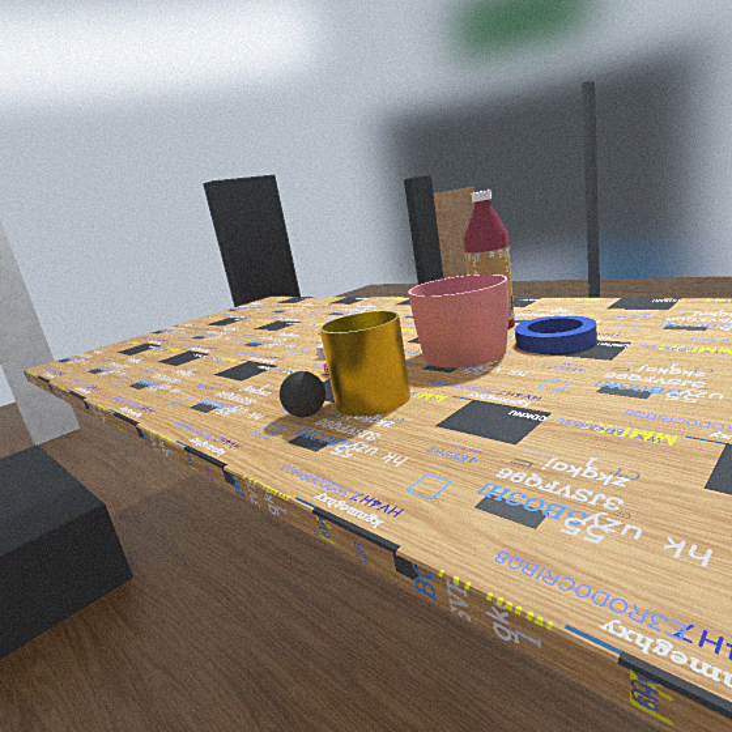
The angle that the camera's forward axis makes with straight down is 72°.
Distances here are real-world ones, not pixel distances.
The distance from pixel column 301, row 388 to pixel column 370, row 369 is 9 centimetres.
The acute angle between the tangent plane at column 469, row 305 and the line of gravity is 2°.
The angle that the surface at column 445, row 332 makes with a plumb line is 5°.
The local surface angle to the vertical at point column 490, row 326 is 5°.
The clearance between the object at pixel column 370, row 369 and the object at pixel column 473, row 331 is 7 centimetres.
